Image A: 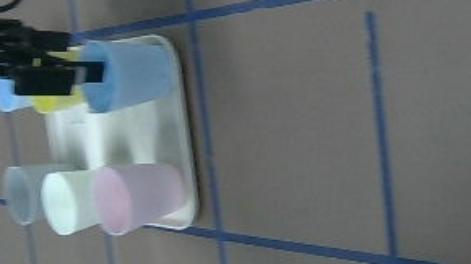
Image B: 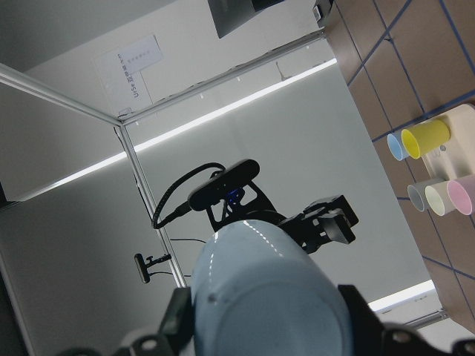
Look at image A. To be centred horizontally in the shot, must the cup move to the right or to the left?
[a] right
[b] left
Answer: a
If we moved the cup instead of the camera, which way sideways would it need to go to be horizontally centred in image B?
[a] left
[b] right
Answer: a
